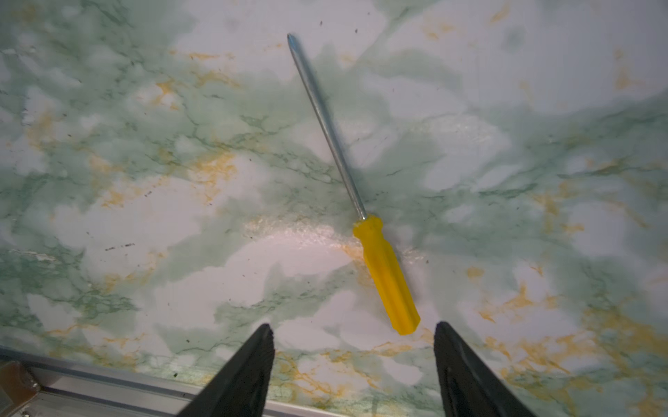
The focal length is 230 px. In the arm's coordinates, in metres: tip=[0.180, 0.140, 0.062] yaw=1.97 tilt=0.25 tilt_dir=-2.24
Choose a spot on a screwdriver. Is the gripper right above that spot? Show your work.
Screwdriver: pixel (381, 261)
Spot straight below the gripper: (350, 270)
Error right in the image ≈ 0.018 m
Error up in the image ≈ 0.014 m
Image right, in the arm's axes = (cos(yaw), sin(yaw)) = (cos(1.97), sin(1.97)) = (-0.389, 0.921)
Image up, in the arm's axes = (-sin(yaw), cos(yaw)) = (-0.921, -0.389)
Move = error right × image right + error up × image up = 0.018 × (-0.389, 0.921) + 0.014 × (-0.921, -0.389) = (-0.020, 0.011) m
New position = tip + move = (0.180, 0.140) + (-0.020, 0.011) = (0.160, 0.151) m
Length of the move = √((-0.020)² + 0.011²) = 0.023 m
Lined up (within 0.02 m)? 0.023 ≥ 0.02, so no
